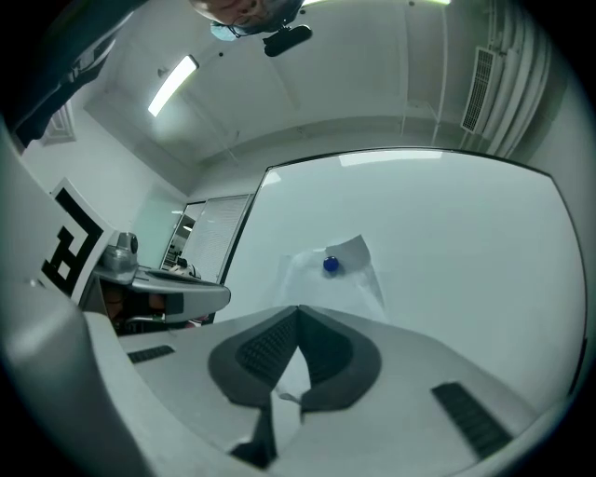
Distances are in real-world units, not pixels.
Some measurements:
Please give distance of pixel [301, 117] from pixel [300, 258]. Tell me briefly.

Around 207.3 cm, point to point.

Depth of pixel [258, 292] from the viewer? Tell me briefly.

Depth: 31.0 cm.

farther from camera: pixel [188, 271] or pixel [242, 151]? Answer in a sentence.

Pixel [242, 151], it's more distant.

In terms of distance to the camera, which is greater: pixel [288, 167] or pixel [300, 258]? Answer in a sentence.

The more distant is pixel [288, 167].

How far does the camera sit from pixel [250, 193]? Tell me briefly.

Maybe 185.4 cm.

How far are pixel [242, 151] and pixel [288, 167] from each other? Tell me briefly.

approx 249.6 cm

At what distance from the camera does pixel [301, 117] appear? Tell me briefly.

Around 156.2 cm.

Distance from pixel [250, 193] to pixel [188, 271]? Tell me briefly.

125.3 cm or so.

